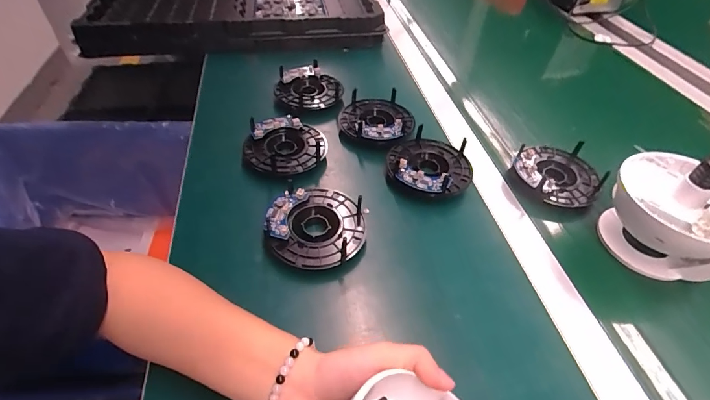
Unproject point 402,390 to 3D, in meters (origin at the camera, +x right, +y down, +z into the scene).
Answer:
(0.030, 0.120, 0.239)

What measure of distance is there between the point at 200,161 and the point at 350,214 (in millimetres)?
212

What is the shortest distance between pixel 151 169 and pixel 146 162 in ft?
0.058

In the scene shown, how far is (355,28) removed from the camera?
0.680m

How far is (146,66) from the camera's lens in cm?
133.9

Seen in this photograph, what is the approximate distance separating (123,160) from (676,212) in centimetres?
92.7

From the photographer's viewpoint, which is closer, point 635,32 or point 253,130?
point 253,130

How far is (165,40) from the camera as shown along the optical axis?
2.057ft

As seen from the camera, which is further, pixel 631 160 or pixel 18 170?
pixel 18 170

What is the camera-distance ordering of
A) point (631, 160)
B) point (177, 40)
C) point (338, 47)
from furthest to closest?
1. point (338, 47)
2. point (177, 40)
3. point (631, 160)

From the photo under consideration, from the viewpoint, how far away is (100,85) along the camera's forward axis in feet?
4.215

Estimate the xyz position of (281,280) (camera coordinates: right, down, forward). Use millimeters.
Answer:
(-70, 77, 359)

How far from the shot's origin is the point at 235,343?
10.00 inches

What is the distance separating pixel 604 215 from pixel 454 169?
0.176m

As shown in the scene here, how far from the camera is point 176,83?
1245 millimetres

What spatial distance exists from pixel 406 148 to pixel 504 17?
105.2 centimetres

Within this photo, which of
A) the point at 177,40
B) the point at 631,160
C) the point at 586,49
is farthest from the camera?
the point at 586,49

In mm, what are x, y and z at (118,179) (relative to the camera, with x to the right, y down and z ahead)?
(-534, -46, 832)

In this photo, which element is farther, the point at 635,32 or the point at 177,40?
the point at 635,32

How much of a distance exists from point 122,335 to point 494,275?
32.5 centimetres

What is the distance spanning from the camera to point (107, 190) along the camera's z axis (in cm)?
84.7

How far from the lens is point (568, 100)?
3.375 feet

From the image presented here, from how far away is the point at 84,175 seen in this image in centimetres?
81.9
